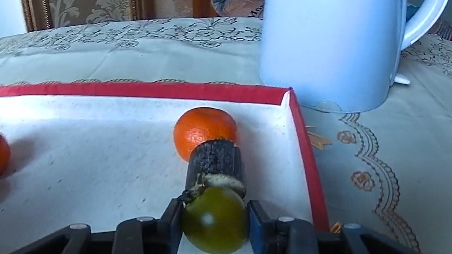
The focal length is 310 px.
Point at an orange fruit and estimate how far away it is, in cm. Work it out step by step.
Location: (199, 125)
Edge pixels: (174, 141), (232, 118)
Apparent size = √((232 - 174)² + (141 - 118)²) = 62 px
True size ≈ 4.1 cm
Distance = focal length · true size / apparent size = 310 · 4.1 / 62 = 20.5 cm
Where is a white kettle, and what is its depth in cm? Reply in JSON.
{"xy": [336, 30], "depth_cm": 23.9}
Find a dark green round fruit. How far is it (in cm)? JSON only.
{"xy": [215, 220], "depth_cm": 12.2}
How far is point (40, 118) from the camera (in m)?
0.256
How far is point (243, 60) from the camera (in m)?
0.360
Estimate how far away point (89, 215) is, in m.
0.171
